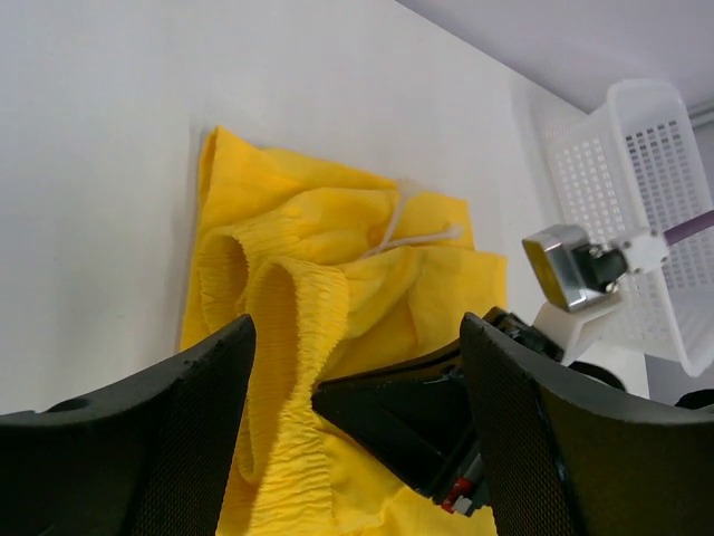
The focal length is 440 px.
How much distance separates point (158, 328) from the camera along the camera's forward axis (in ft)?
0.87

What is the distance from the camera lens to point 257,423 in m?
0.23

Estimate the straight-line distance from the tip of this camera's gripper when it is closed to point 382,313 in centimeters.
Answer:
14.5

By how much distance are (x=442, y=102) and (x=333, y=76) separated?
14.0 cm

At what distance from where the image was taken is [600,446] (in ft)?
0.20

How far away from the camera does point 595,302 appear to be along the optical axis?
217mm

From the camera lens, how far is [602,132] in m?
0.49

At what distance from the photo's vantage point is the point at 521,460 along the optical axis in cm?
9.3

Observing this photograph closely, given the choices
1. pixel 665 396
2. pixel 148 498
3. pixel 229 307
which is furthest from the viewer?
pixel 665 396

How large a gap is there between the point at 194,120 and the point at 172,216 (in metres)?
0.07

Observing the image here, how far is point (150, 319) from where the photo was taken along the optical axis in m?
0.26

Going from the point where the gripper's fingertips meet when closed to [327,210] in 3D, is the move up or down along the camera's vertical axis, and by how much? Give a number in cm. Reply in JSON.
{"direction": "up", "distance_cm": 5.8}

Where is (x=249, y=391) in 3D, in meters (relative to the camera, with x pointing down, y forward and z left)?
(0.069, 0.238, 0.059)

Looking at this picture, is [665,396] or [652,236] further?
[665,396]

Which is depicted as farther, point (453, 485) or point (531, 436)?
point (453, 485)

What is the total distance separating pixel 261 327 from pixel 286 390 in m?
0.04

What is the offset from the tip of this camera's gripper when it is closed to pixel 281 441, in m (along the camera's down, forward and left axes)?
(0.073, 0.074, 0.037)

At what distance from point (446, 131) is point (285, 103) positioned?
19.0 centimetres

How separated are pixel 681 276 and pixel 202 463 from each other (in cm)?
77.5

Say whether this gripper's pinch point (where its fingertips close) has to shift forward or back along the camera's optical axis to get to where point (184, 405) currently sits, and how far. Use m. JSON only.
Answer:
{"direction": "back", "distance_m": 0.060}

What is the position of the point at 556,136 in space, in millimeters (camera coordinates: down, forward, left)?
(-178, 594, -276)

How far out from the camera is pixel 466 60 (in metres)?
0.50

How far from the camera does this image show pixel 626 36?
51.4 centimetres

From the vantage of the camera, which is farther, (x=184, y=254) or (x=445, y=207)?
(x=445, y=207)

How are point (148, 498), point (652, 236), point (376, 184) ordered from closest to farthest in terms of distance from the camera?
point (148, 498), point (652, 236), point (376, 184)

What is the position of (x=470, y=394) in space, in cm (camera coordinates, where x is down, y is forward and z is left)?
(4.0, 13.6, -3.6)

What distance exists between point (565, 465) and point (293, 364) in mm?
175
